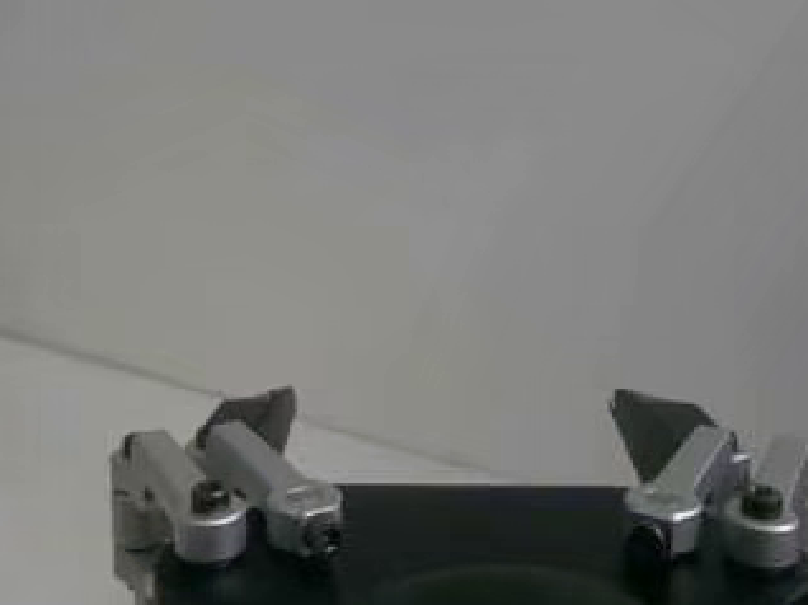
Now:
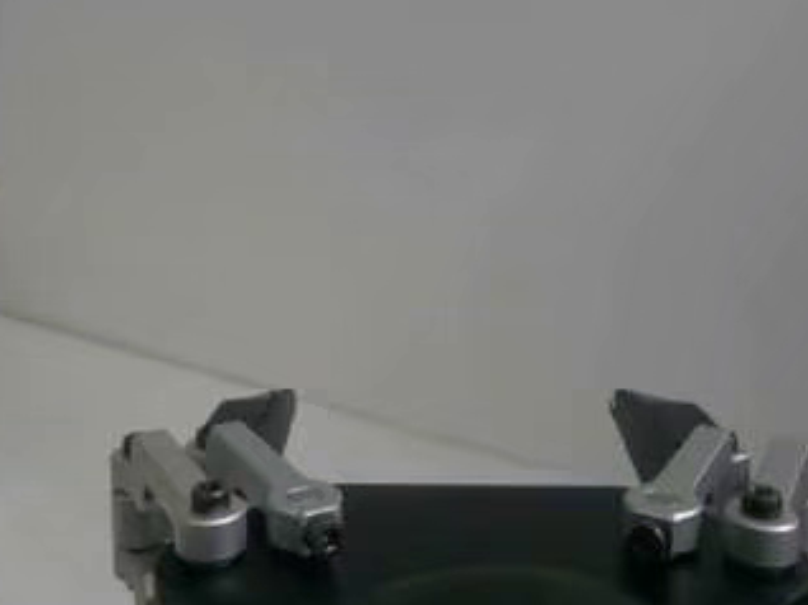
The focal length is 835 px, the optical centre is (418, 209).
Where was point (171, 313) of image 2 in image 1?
[147, 325]
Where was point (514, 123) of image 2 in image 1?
[508, 130]
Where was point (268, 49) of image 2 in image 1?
[250, 50]
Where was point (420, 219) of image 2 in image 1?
[409, 230]
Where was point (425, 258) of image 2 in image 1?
[414, 269]
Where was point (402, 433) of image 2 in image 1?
[389, 450]
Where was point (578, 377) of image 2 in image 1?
[572, 394]
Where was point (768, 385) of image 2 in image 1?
[768, 402]
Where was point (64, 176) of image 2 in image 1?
[34, 181]
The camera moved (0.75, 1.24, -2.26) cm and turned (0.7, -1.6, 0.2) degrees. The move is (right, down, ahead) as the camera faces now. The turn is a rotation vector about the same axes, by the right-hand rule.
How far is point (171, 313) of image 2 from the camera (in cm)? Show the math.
Same point in image 1: (147, 325)
Lens distortion: small
With the camera's turn undone = (147, 325) rotated by (-0.7, 1.6, -0.2) degrees = (173, 335)
Parallax in y = 335 - 313 = 22 px
Pixels from centre = 335 - 209 = 126 px
Depth = (focal length * move down - pixels from centre * move ahead) / parallax = (835 * 1.24 - 126 * (-2.26)) / 22 = (1035.4 - (-284.76)) / 22 = 1320.16 / 22 = 60.0 cm
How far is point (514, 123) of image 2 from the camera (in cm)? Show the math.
Same point in image 1: (508, 130)
Lens distortion: small
With the camera's turn undone = (508, 130) rotated by (-0.7, 1.6, -0.2) degrees = (531, 140)
Parallax in x = 531 - 514 = 17 px
Pixels from centre = 531 - 418 = 113 px
Depth = (focal length * move right - pixels from centre * move ahead) / parallax = (835 * 0.75 - 113 * (-2.26)) / 17 = (626.25 - (-255.38)) / 17 = 881.63 / 17 = 51.9 cm
